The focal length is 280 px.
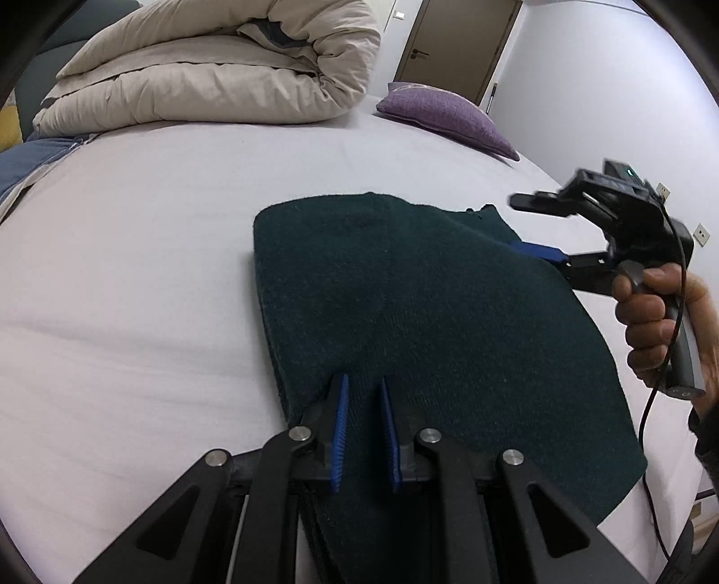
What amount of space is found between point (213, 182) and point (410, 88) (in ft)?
2.320

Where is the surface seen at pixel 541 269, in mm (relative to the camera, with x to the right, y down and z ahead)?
(141, -33, 180)

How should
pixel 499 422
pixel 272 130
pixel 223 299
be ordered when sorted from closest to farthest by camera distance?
pixel 499 422, pixel 223 299, pixel 272 130

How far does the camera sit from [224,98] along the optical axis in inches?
12.60

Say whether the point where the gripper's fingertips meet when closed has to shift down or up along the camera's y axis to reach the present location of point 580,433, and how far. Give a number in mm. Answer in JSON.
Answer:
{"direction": "down", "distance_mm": 36}

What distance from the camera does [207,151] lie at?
0.883 feet

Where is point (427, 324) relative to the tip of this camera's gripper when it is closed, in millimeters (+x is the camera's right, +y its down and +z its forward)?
(33, -28, 3)

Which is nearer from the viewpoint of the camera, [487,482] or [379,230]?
[487,482]

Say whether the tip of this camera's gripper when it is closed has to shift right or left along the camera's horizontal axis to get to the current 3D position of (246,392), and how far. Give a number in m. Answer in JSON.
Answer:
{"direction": "left", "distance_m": 0.051}

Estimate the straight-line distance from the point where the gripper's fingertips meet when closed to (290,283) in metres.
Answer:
0.060

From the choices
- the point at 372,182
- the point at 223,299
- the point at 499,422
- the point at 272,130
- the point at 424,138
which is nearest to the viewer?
the point at 499,422

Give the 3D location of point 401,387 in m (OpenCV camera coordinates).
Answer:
(0.016, 0.029, 0.102)

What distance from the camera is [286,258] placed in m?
0.145

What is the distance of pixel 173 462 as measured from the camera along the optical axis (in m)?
0.084

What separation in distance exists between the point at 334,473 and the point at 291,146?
0.372 meters

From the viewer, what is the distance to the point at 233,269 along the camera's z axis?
0.514 feet

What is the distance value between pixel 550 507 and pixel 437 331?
97 mm

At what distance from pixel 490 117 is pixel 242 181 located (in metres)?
2.937

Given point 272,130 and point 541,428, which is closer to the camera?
point 541,428

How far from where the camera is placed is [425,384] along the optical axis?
0.384 ft

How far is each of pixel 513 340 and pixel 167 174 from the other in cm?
34.4

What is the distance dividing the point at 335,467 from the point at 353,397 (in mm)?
40

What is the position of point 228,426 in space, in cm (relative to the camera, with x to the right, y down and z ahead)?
(-5.6, 5.0, 10.2)

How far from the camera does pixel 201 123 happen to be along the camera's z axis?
35.2cm

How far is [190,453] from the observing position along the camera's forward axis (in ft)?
0.294

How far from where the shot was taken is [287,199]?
220mm
